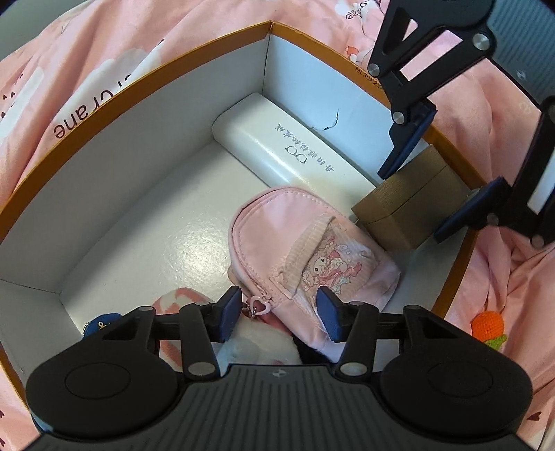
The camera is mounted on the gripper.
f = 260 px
Q: Given the spot at pixel [198, 366] and the spot at pixel [326, 161], return the one closer to the camera.
A: The spot at pixel [198, 366].
Q: Of the spot at pixel [313, 370] and the spot at pixel [181, 123], which one is farther from the camera?
A: The spot at pixel [181, 123].
Q: From the spot at pixel [167, 87], how far is the spot at pixel [358, 408]?
A: 19.5 centimeters.
Q: Does the spot at pixel [249, 256] lie farther from the camera than the spot at pixel [358, 408]? (yes/no)
A: Yes.
Q: How far away does the spot at pixel [167, 87] sit from the point where this was shot?
A: 14.6 centimeters.
